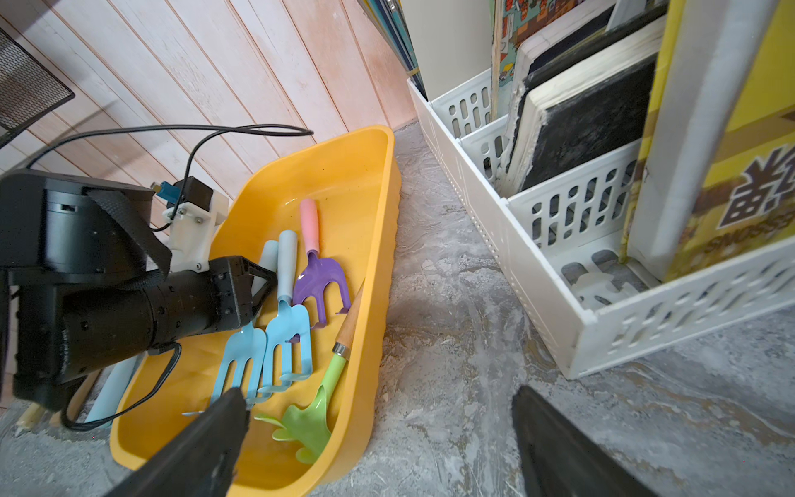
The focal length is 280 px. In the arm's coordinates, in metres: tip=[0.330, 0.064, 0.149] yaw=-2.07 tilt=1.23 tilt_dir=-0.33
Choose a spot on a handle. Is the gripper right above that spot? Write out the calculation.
Handle: pixel (307, 209)
Where the gripper would land: (470, 458)
Offset right in the image: about -0.170 m
Offset up in the image: about 0.278 m
Image right, in the arm's axes = (cos(yaw), sin(yaw)) = (cos(-2.07), sin(-2.07)) = (-0.479, -0.878)
Image up, in the arm's axes = (-sin(yaw), cos(yaw)) = (0.878, -0.479)
Move = offset right * image right + offset up * image up = -0.170 * (-0.479, -0.878) + 0.278 * (0.878, -0.479) = (0.326, 0.016) m
New position = tip + move = (0.330, 0.064) + (0.326, 0.016) = (0.656, 0.080) m
Length of the move = sqrt(0.326^2 + 0.016^2) = 0.326 m
Lined up (within 0.02 m)? 0.326 >= 0.02, so no
